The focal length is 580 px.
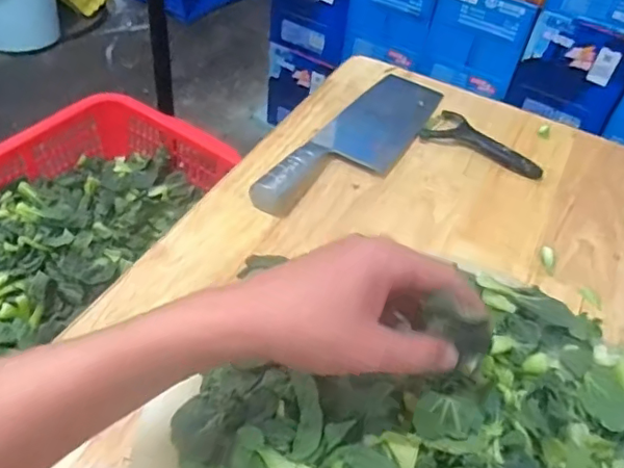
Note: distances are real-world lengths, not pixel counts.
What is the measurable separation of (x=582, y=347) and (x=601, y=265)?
0.155 m

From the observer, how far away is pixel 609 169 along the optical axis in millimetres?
678

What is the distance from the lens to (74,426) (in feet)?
0.933

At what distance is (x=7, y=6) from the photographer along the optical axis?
75.11 inches

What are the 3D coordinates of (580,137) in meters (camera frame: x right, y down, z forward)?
(0.335, -0.120, 0.721)

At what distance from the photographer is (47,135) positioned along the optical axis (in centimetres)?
87.3

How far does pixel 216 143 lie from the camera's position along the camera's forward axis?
97.6 centimetres

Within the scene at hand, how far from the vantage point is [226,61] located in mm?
2146

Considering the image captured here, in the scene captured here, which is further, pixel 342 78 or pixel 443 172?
pixel 342 78

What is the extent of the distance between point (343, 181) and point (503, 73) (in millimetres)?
908

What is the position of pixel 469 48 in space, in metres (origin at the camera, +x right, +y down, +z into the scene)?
(0.371, -0.437, 1.365)

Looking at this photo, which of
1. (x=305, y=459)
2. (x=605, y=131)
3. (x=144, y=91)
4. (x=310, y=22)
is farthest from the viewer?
(x=144, y=91)

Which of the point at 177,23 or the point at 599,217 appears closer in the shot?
the point at 599,217

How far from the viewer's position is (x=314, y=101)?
2.375ft

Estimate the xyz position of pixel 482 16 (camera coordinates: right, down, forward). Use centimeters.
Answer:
(38.5, -49.3, 131.1)

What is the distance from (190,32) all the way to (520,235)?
218.6 cm

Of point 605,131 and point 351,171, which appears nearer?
point 351,171

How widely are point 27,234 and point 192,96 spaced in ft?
4.342

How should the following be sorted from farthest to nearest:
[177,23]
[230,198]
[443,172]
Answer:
[177,23], [443,172], [230,198]

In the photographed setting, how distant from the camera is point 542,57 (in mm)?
1301

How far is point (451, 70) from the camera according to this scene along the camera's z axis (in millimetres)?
1417

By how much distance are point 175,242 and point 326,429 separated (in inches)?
10.10

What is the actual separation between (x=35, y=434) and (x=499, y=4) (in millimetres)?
1289
